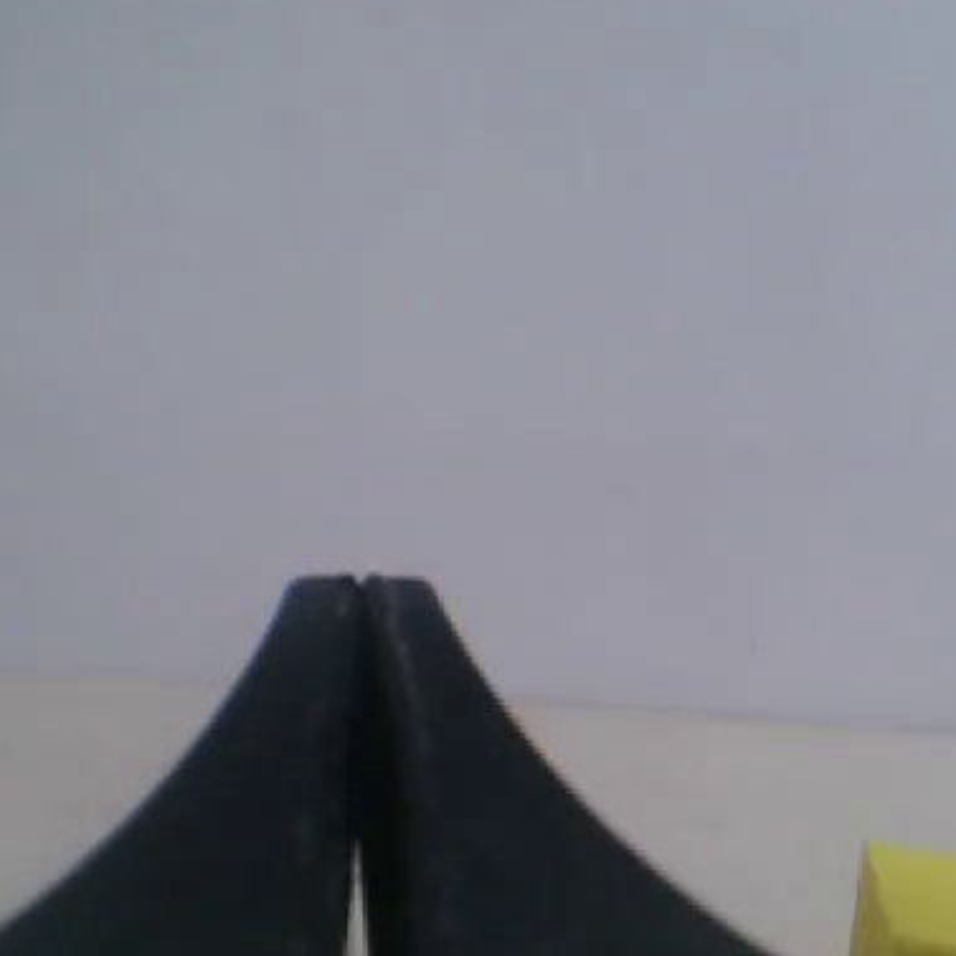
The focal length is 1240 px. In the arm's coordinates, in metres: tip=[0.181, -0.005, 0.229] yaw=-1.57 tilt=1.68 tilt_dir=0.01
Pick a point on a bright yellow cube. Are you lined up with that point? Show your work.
Bright yellow cube: at (947, 926)
Going straight down, the gripper lands: below the picture
Error right in the picture ≈ 0.215 m
Error up in the picture ≈ 0.267 m
Picture right, in the arm's axes = (cos(yaw), sin(yaw)) = (cos(-1.57), sin(-1.57)) = (0.001, -1.000)
Picture up, in the arm's axes = (-sin(yaw), cos(yaw)) = (1.000, 0.001)
Move = error right * picture right + error up * picture up = 0.215 * (0.001, -1.000) + 0.267 * (1.000, 0.001) = (0.267, -0.215) m
Target = tip + move = (0.181, -0.005) + (0.267, -0.215) = (0.448, -0.220) m
Distance to move = sqrt(0.267^2 + (-0.215)^2) = 0.343 m
Lined up (within 0.02 m)? 0.343 >= 0.02, so no
